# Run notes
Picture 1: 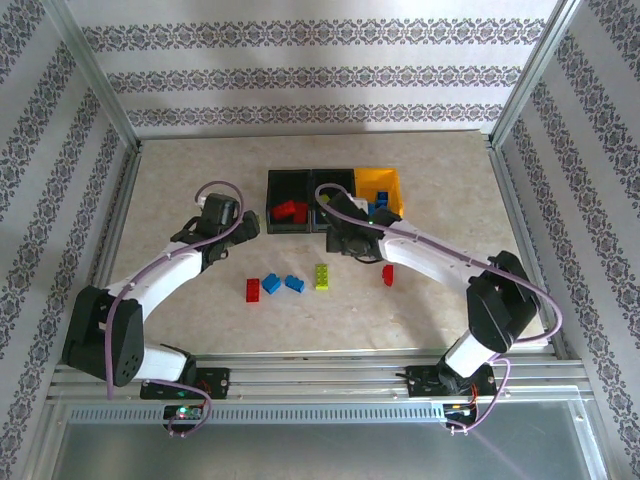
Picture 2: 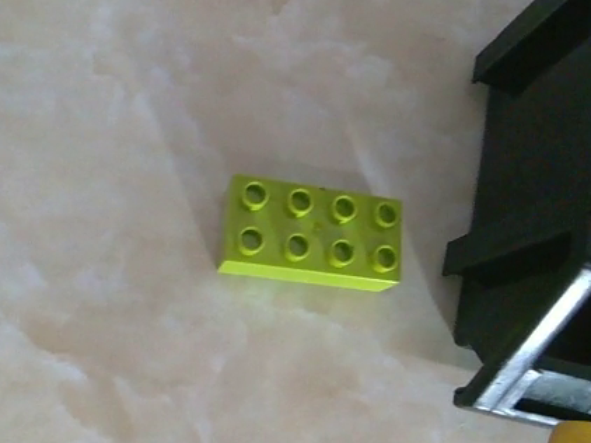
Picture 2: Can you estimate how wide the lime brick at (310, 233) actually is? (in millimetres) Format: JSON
{"result_mm": 34}
